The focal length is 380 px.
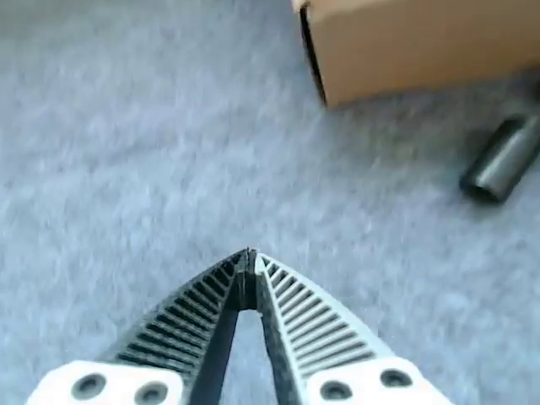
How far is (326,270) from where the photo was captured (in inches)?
6.08

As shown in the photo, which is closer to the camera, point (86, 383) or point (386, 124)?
point (86, 383)

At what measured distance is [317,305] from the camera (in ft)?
0.323

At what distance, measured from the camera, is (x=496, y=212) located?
0.147 metres

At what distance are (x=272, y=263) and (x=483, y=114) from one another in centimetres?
11.4

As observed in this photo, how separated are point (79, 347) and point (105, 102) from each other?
0.409 feet

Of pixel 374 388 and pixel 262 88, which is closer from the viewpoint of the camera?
pixel 374 388

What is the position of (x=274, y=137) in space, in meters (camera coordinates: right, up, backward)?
(0.005, 0.029, -0.176)

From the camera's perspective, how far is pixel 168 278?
0.169 metres

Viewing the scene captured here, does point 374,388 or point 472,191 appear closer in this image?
point 374,388

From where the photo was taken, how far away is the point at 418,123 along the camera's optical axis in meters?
0.166

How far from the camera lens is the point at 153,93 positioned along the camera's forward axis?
0.201 meters

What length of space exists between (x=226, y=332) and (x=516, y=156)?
12.5 cm

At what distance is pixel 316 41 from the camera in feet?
0.459

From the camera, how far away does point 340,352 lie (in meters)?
0.084

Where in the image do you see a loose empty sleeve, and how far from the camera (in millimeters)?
(502, 160), 145 millimeters

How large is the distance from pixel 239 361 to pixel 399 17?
5.51 inches

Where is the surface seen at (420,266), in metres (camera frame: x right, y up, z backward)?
(0.060, -0.026, -0.147)
